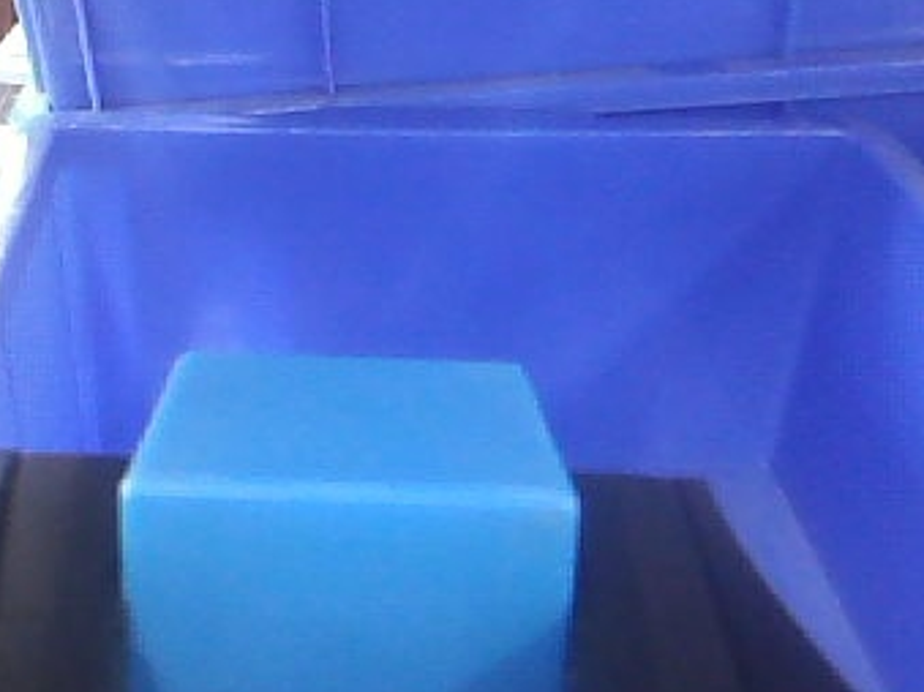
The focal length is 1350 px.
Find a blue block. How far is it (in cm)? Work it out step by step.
Position in the image: (347, 529)
Edge pixels: (132, 616), (566, 631)
Apparent span = √((566 − 132)² + (631 − 616)²) = 434 px
Physical span ≈ 3.3 cm
Depth = focal length × physical span / apparent span = 1350 × 3.3 / 434 = 10.3 cm
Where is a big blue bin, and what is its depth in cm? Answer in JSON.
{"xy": [740, 303], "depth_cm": 59.2}
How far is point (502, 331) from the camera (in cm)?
60.3
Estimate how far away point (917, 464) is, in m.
0.491
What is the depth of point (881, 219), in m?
0.524
